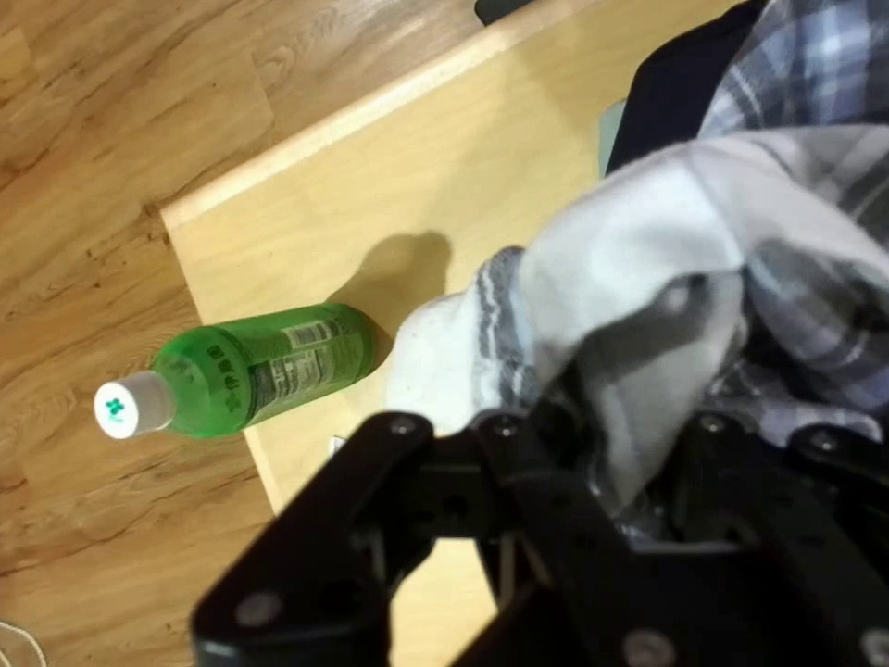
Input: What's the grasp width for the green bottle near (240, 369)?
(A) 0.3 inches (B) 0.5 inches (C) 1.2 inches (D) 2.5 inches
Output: (D)
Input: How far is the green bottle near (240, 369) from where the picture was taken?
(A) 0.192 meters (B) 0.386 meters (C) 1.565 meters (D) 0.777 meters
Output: (B)
